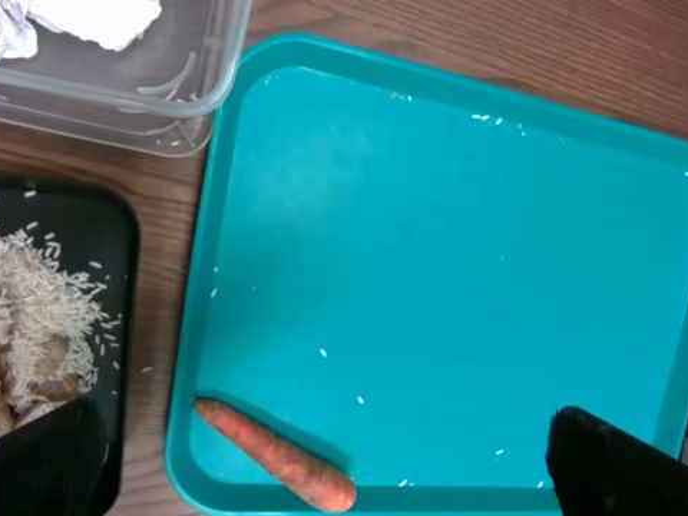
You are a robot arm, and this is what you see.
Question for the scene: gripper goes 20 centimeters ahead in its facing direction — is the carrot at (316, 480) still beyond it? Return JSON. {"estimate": false}
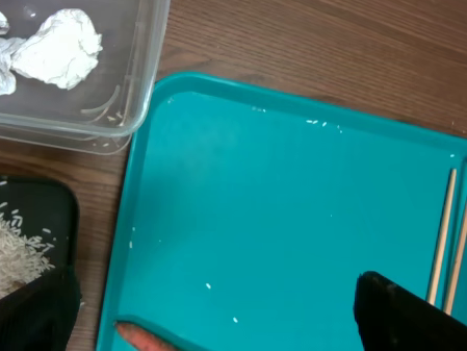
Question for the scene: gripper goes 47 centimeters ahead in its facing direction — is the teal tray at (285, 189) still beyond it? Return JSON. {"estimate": false}
